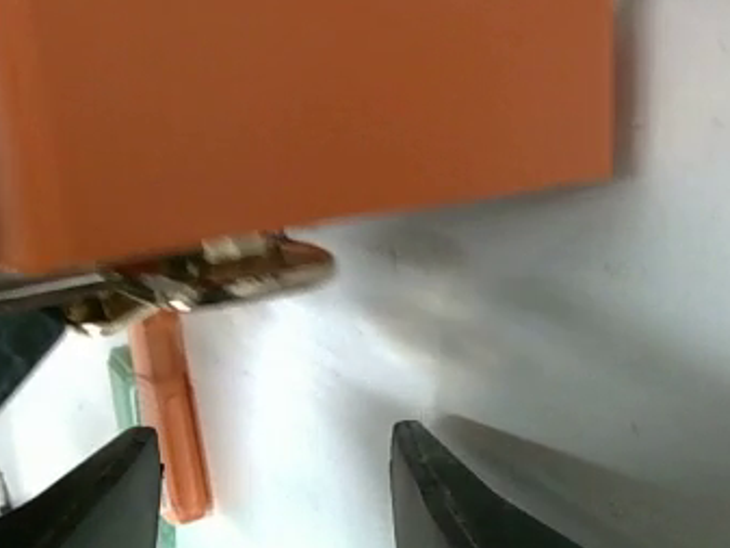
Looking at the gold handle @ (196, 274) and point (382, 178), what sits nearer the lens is point (382, 178).
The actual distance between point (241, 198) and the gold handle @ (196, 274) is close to 32 millimetres.
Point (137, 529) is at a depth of 124 millimetres.
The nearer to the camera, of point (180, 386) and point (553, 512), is point (553, 512).
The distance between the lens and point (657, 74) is 106 millimetres.
